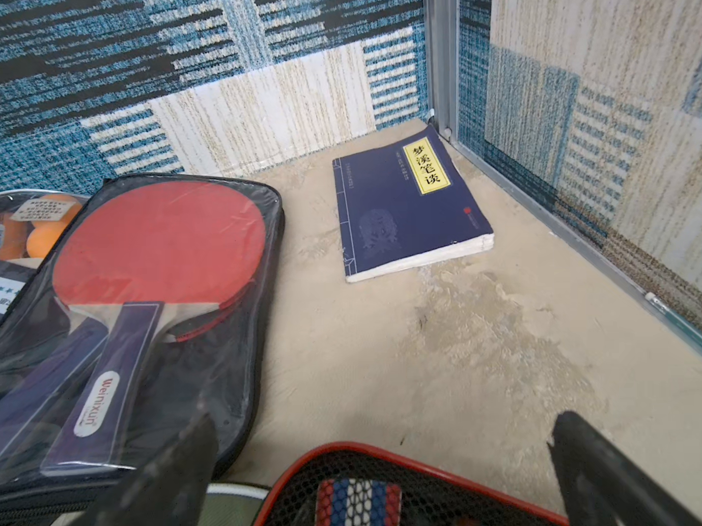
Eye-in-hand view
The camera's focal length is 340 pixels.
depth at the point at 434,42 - 411 mm.
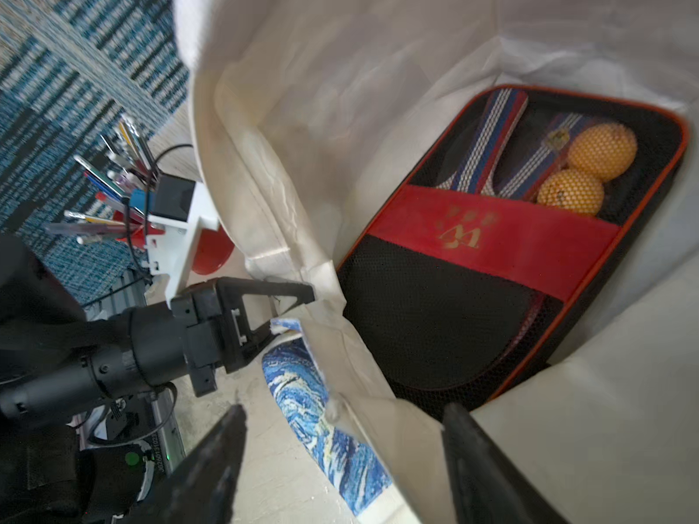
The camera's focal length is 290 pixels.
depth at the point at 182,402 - 358 mm.
